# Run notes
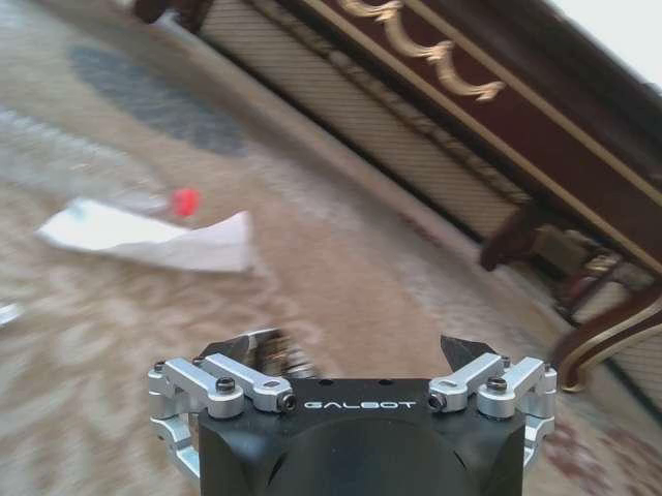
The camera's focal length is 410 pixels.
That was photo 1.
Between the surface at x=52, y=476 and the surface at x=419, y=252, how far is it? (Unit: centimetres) Roughly 98.8 centimeters.
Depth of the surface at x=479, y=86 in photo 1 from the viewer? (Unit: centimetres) Roughly 70.1 centimeters.
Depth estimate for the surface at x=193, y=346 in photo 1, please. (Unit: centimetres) Roughly 34.3 centimeters.
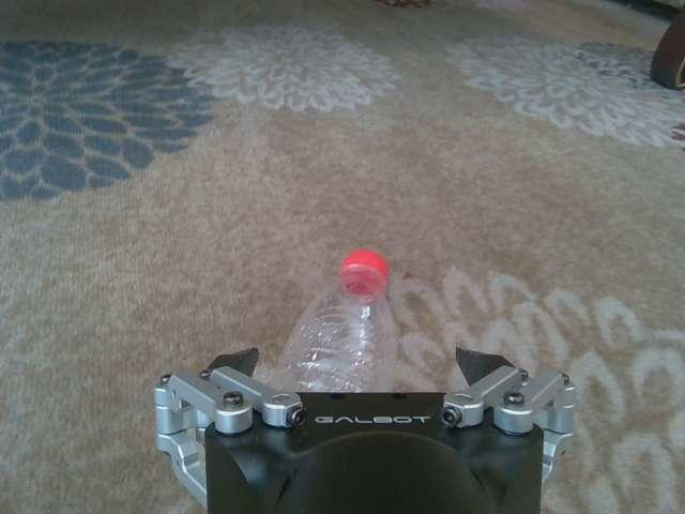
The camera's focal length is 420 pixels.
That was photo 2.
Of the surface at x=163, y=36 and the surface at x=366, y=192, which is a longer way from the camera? The surface at x=163, y=36.
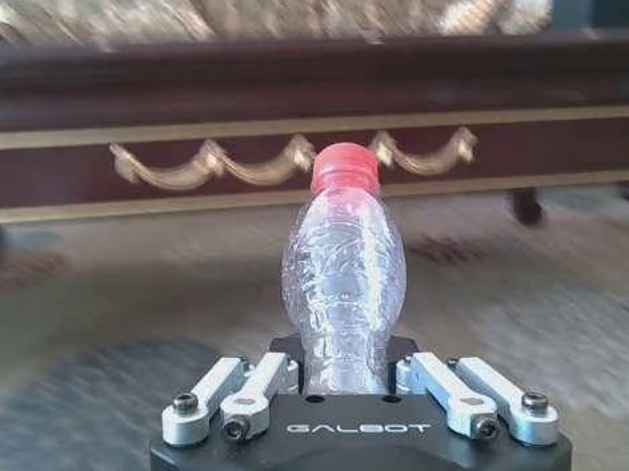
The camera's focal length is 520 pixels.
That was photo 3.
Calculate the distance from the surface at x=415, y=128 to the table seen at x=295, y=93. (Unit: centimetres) Roughly 16.4 centimeters.
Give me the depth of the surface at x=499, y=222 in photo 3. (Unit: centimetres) Roughly 159.3 centimeters.
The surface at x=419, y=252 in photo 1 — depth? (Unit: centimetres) Roughly 110.8 centimeters.
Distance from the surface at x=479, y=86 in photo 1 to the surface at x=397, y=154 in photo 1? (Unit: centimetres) Roughly 118.3 centimeters.
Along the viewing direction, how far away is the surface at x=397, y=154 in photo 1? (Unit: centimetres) Roughly 187.2 centimeters.
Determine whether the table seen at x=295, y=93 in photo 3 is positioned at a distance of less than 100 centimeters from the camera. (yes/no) Yes.
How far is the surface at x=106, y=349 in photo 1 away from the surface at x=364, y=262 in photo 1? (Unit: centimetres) Roughly 53.6 centimeters.
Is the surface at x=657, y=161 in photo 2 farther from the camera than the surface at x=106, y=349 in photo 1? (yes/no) Yes.
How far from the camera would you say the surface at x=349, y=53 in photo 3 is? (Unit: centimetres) Roughly 61.0 centimeters.
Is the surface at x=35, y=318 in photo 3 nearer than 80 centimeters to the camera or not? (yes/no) No.
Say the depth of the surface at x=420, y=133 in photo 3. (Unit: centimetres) Roughly 68.4 centimeters.
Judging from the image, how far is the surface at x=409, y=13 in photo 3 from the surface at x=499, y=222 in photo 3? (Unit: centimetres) Roughly 119.2 centimeters.
